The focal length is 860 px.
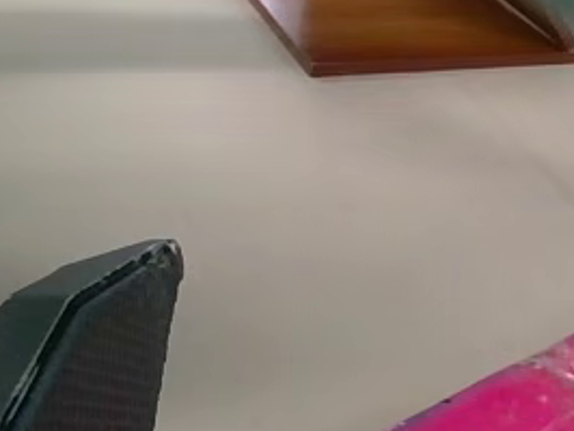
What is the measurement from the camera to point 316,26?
20.15 inches

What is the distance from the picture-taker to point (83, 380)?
0.076 m

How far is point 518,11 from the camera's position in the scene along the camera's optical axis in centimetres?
57.0

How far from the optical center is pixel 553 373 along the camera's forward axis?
10.66 inches

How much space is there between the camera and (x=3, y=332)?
76mm

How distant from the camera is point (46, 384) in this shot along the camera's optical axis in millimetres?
70

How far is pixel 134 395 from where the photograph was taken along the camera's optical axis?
89 millimetres

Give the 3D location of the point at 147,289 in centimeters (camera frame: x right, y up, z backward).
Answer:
(-1.5, -0.8, -9.5)

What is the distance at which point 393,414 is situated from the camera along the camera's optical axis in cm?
28.7

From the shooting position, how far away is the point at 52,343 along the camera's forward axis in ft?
0.242
